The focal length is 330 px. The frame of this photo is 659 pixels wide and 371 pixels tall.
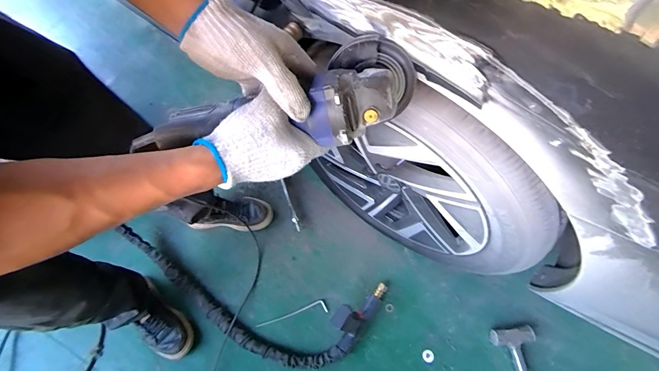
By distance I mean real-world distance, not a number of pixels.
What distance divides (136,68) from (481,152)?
132.2cm

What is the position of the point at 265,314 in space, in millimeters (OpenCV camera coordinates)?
(-181, 366, 942)

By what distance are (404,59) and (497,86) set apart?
4.07 inches

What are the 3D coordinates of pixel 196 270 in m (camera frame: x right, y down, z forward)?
(-0.395, 0.253, 0.986)

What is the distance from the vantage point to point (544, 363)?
88.7cm

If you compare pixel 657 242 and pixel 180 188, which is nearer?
pixel 180 188

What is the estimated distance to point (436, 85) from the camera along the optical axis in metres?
0.38

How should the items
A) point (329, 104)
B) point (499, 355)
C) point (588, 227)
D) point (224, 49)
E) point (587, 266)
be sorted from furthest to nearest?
point (499, 355), point (587, 266), point (588, 227), point (329, 104), point (224, 49)

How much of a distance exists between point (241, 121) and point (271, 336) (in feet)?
2.56

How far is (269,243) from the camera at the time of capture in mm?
1030

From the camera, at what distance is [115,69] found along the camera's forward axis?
127.5 cm

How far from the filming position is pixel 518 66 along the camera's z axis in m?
0.30

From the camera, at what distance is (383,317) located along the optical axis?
3.112 ft

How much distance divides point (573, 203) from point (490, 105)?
0.16 m

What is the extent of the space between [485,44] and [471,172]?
0.736ft

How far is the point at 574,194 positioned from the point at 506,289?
27.54 inches

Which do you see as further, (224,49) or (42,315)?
(42,315)

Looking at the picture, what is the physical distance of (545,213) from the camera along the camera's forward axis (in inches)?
19.42

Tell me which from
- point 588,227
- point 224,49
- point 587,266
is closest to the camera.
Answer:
point 224,49

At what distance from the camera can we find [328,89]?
0.32 meters

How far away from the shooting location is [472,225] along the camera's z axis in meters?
0.63

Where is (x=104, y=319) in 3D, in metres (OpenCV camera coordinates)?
(-0.502, 0.297, 0.740)

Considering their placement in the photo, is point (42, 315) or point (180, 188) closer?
point (180, 188)
